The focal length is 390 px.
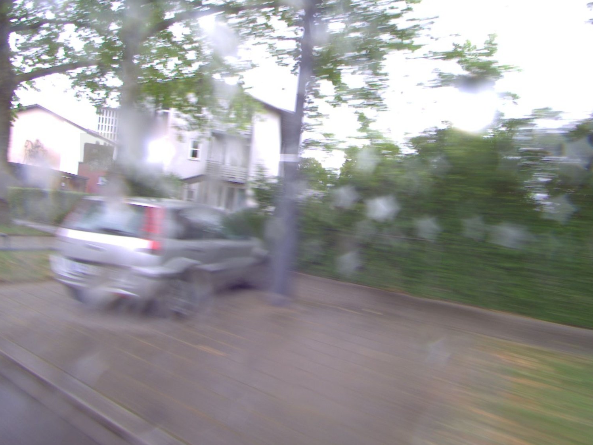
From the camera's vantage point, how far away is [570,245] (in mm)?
7179

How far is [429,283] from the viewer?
8500 millimetres

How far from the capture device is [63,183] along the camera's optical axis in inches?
1135

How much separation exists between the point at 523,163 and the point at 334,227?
4.52 m

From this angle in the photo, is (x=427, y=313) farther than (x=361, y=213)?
No

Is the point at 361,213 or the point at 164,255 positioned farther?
the point at 361,213

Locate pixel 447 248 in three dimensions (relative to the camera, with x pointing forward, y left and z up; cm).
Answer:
(840, -333, -56)

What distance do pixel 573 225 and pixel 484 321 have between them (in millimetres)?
2620

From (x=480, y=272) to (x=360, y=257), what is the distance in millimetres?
2824

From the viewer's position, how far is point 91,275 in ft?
16.1

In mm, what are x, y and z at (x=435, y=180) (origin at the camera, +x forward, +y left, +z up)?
(8737, -3158, 920)

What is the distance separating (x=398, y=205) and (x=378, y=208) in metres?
0.53

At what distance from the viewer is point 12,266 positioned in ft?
24.0

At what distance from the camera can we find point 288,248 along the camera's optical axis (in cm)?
629

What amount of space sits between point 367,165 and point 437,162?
2.37 m

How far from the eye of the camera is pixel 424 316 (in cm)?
665

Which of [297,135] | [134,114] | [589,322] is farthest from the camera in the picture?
[134,114]

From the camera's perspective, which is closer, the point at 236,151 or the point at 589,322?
the point at 589,322

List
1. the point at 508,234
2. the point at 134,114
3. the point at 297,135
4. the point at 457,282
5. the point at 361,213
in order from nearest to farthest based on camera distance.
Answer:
1. the point at 297,135
2. the point at 508,234
3. the point at 457,282
4. the point at 134,114
5. the point at 361,213

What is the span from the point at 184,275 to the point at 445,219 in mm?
5911

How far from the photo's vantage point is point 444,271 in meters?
8.39

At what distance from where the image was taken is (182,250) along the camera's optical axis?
5.16m

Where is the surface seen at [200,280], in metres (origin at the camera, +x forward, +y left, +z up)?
(5.72, 1.37, -0.81)
